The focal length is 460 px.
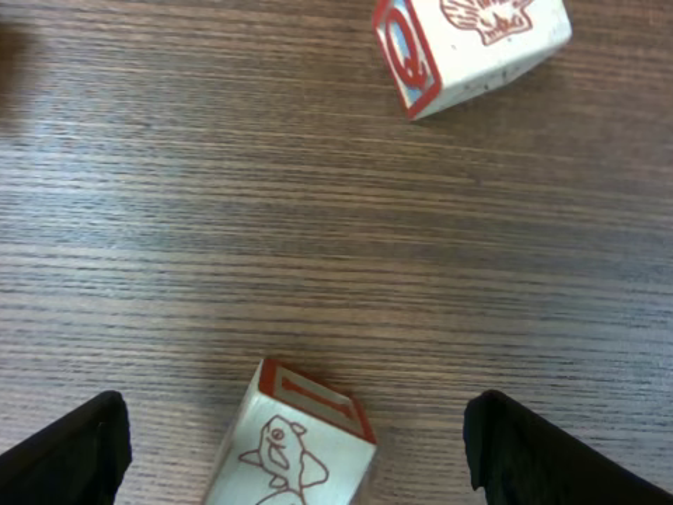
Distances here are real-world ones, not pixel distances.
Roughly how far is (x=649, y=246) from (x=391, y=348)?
81mm

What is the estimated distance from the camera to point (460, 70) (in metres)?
0.101

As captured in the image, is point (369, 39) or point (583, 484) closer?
point (583, 484)

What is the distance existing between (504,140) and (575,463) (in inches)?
3.63

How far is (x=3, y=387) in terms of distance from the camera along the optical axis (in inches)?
4.80

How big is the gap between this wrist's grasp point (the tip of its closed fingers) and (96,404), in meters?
0.040

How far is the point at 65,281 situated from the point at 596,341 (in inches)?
6.06

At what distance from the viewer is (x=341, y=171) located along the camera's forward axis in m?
0.129

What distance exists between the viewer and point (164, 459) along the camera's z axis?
12.7 centimetres

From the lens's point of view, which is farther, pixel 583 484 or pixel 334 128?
pixel 334 128

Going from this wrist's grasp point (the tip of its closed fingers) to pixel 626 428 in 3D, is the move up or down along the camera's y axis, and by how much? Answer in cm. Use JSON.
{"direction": "down", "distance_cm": 1.8}

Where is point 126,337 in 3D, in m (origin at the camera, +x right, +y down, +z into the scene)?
(-0.060, 0.024, 0.125)

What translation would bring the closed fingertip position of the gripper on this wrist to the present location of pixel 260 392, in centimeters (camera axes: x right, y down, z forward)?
(-0.9, -0.3, 0.5)

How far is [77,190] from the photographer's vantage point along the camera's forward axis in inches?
4.83

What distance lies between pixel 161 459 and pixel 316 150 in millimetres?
99

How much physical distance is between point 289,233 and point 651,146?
0.108m

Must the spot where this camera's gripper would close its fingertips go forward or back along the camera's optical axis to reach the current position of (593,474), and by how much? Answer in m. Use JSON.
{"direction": "back", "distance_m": 0.032}

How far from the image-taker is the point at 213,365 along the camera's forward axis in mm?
127

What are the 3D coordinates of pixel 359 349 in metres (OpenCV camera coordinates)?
(0.006, 0.028, 0.131)

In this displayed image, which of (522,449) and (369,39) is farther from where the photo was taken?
(369,39)

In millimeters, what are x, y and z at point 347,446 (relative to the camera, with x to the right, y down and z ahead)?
(2, 43, 101)

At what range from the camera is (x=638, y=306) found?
138 millimetres

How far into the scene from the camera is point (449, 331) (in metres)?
0.133

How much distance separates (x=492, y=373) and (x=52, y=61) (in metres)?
0.153

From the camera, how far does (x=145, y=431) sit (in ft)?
0.413
